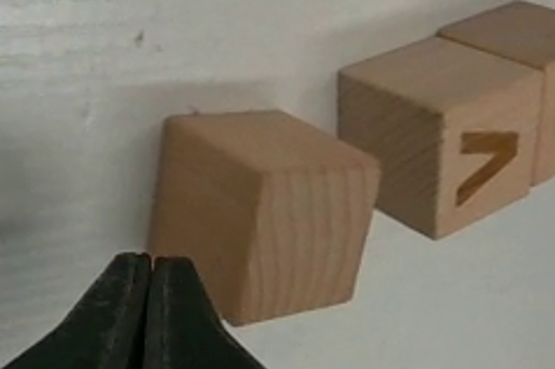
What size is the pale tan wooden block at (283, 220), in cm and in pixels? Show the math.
Physical size ≈ 4.0 cm
Edges: (156, 203), (366, 232)
Apparent size = √((366 - 156)² + (232 - 203)²) = 212 px
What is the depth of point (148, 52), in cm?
16.5
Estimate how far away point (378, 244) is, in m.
0.22
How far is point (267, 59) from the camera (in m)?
0.18
